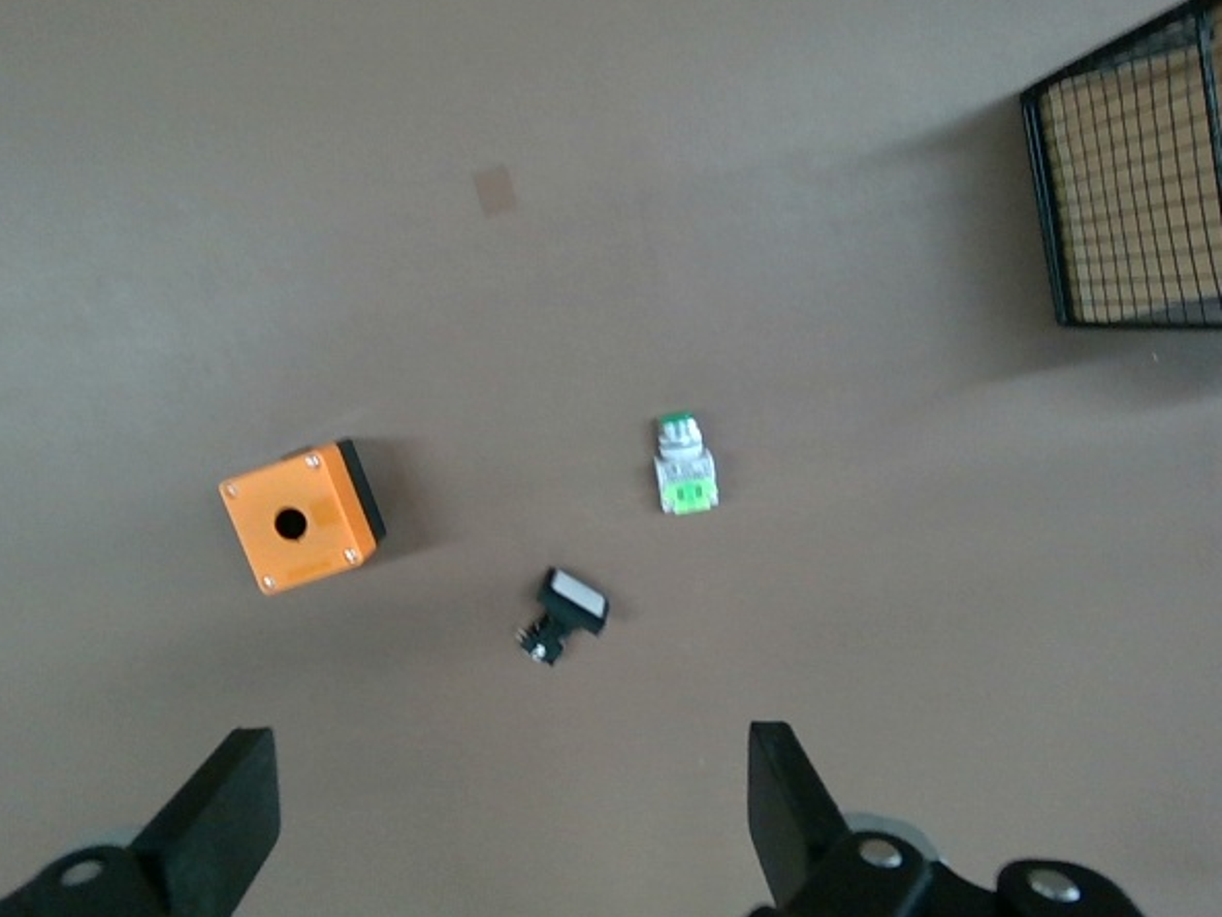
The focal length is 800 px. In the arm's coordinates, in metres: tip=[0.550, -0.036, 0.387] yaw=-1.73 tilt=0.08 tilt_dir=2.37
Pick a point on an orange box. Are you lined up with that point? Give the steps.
Orange box: at (306, 519)
Spot straight below the gripper: (581, 441)
Error right in the image ≈ -0.177 m
Error up in the image ≈ -0.041 m
Image right, in the arm's axes = (cos(yaw), sin(yaw)) = (cos(-1.73), sin(-1.73)) = (-0.159, -0.987)
Image up, in the arm's axes = (-sin(yaw), cos(yaw)) = (0.987, -0.159)
Move = error right × image right + error up × image up = -0.177 × (-0.159, -0.987) + (-0.041) × (0.987, -0.159) = (-0.012, 0.181) m
Target = tip + move = (0.550, -0.036) + (-0.012, 0.181) = (0.538, 0.145) m
Length of the move = √((-0.012)² + 0.181²) = 0.181 m
Lined up (within 0.02 m)? 0.181 ≥ 0.02, so no
